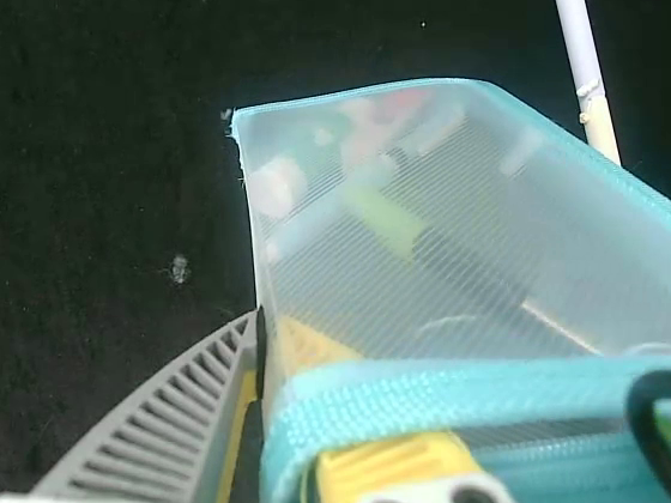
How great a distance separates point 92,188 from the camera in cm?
28.2

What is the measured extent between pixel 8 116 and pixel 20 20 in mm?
49

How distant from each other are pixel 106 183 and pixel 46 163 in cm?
3.2

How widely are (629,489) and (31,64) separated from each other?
30.7cm

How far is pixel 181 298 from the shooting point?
0.287 m

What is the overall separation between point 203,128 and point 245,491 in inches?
7.48

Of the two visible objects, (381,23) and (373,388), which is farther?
(381,23)

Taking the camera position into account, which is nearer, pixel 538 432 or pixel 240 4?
pixel 538 432

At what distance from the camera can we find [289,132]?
27.5 centimetres

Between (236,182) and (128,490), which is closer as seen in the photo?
(128,490)

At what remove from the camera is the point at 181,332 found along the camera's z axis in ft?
0.947

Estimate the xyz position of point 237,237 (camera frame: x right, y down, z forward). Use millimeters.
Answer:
(-52, -7, 288)

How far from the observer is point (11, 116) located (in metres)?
0.278

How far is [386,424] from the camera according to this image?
87 millimetres

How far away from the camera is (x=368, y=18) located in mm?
282

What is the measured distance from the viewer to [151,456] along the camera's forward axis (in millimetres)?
84

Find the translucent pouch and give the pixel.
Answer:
[431,249]

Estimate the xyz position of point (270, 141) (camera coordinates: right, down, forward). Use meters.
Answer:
(-0.033, -0.055, 0.272)
